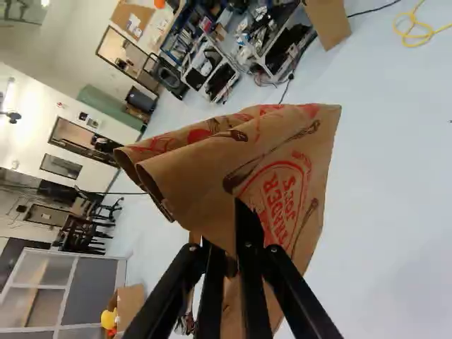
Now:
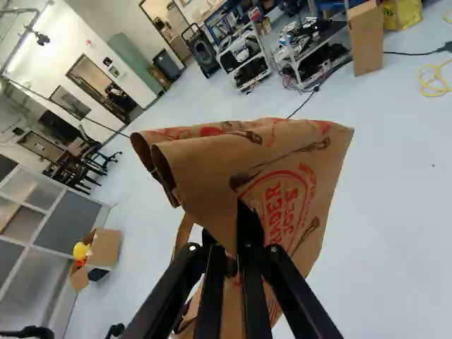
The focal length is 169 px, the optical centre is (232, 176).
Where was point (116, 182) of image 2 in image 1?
[125, 230]
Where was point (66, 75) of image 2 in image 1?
[49, 141]
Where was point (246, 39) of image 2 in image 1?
[205, 51]
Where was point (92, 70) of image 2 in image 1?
[71, 129]
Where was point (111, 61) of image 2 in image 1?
[86, 115]
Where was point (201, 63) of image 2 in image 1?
[171, 88]
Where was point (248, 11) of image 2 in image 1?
[198, 24]
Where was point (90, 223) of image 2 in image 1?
[112, 283]
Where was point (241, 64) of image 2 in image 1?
[207, 77]
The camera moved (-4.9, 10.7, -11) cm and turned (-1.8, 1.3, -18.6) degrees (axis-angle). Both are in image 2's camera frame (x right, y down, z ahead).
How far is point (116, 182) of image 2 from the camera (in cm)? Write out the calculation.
Match in image 1: (125, 230)
Lens distortion: small
Corrected for the turn = (125, 230) rotated by (1.8, -1.3, 18.6) degrees = (109, 187)
Shift in x = 109 - 116 = -7 px, too small to triangulate
Estimated depth ≈ 347.6 cm
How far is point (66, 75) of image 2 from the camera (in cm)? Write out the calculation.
Match in image 1: (49, 141)
Lens distortion: small
Corrected for the turn = (49, 141) rotated by (1.8, -1.3, 18.6) degrees = (61, 75)
Shift in x = 61 - 66 = -5 px, too small to triangulate
Estimated depth ≈ 506.5 cm
